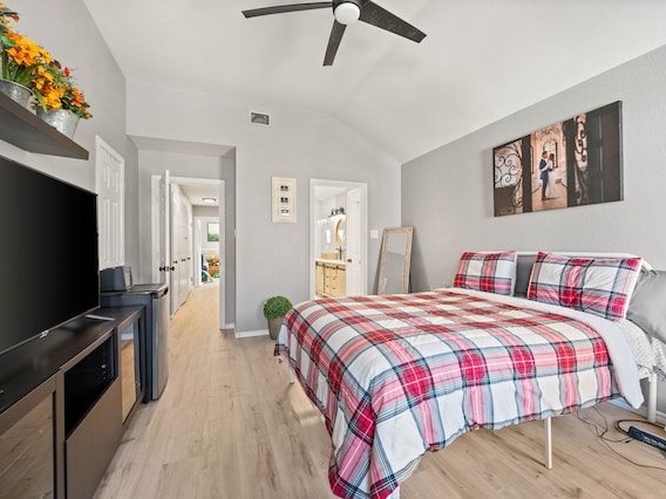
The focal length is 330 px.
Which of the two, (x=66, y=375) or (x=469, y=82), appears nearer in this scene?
(x=66, y=375)

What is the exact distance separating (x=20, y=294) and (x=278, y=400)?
1760 mm

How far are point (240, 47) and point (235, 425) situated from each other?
3155mm

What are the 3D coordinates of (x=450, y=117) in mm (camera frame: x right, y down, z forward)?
(1300, -1453, 3611)

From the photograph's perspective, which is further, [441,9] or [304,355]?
[441,9]

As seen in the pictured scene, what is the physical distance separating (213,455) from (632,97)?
353 cm

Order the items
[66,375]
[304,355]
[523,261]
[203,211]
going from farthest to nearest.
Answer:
[203,211]
[523,261]
[304,355]
[66,375]

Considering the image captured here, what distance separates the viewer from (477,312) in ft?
7.03

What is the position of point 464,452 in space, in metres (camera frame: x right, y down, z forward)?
(0.73, 1.13, 1.81)

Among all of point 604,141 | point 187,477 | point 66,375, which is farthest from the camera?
point 604,141

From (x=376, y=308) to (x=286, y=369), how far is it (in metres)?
1.30

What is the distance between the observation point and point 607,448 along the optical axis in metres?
1.84

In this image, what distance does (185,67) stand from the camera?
3401 millimetres

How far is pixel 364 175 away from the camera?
4770 millimetres

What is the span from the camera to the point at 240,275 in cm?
413

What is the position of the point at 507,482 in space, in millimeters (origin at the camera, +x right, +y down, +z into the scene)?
(838, 1120, 1573)

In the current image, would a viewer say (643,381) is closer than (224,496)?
No

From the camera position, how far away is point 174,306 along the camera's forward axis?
5.29m

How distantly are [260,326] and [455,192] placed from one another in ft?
9.60

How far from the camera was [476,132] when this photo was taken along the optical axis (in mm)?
3624

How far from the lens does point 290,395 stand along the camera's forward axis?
2.54m

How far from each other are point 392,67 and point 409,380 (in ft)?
10.0

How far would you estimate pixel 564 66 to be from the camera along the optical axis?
250 cm
